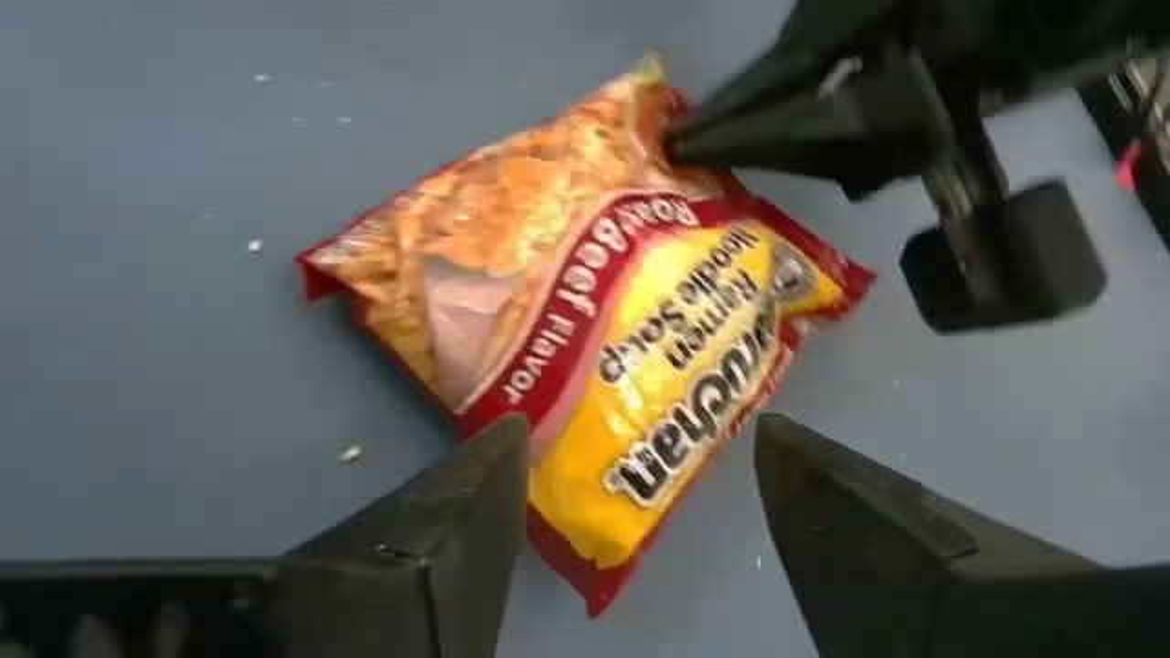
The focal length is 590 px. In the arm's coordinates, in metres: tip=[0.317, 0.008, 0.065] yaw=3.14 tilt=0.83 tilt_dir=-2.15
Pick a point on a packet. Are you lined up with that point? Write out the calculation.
Packet: at (595, 293)
Where the gripper would land, going straight down: (552, 457)
Offset right in the picture ~ 0.008 m
Offset up in the picture ~ 0.042 m
Picture right, in the arm's axes = (cos(yaw), sin(yaw)) = (cos(3.14), sin(3.14)) = (-1.000, 0.002)
Picture up, in the arm's axes = (-sin(yaw), cos(yaw)) = (-0.002, -1.000)
Move = offset right * picture right + offset up * picture up = 0.008 * (-1.000, 0.002) + 0.042 * (-0.002, -1.000) = (-0.008, -0.042) m
New position = tip + move = (0.317, 0.008) + (-0.008, -0.042) = (0.309, -0.034) m
Distance to move = sqrt((-0.008)**2 + (-0.042)**2) = 0.043 m
Lined up (within 0.02 m)? 0.043 >= 0.02, so no
